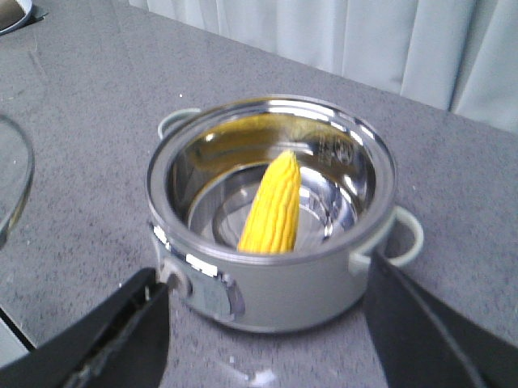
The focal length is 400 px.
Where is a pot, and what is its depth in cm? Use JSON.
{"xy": [213, 155], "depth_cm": 46.3}
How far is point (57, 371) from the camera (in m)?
0.07
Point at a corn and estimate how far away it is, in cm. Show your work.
Position in the image: (272, 221)
Endpoints: (255, 197), (298, 212)
Apparent span = √((298 - 255)² + (212 - 197)²) = 46 px
Actual span ≈ 4.7 cm
Distance from the camera = focal length × actual span / apparent span = 400 × 4.7 / 46 = 40.9 cm
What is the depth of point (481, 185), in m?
0.54
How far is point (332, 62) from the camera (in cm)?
75.1
